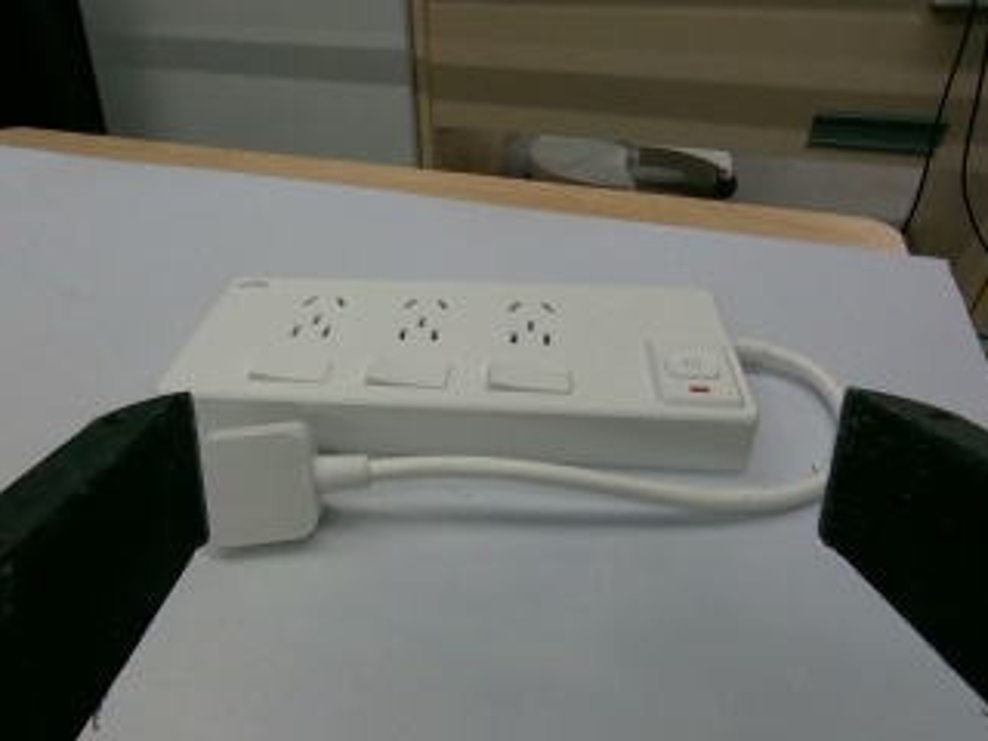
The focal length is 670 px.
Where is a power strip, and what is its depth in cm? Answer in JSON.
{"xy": [560, 375], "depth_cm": 24.0}
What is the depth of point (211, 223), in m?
0.417
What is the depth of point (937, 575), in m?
0.077
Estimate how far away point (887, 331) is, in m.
0.299
